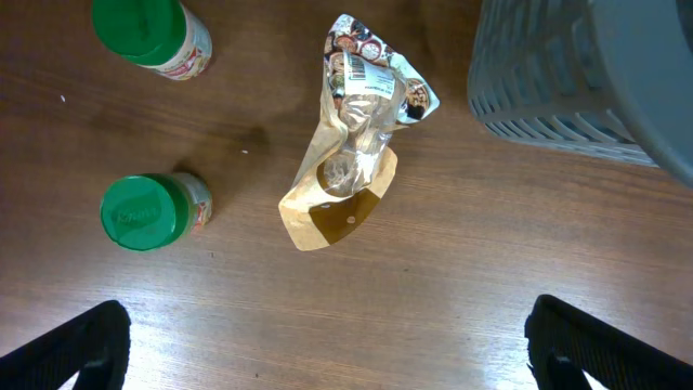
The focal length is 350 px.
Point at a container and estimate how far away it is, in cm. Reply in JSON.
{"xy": [149, 30], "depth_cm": 27.5}
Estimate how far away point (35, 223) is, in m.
0.382
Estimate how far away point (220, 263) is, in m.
0.381
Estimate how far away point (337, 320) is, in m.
0.384
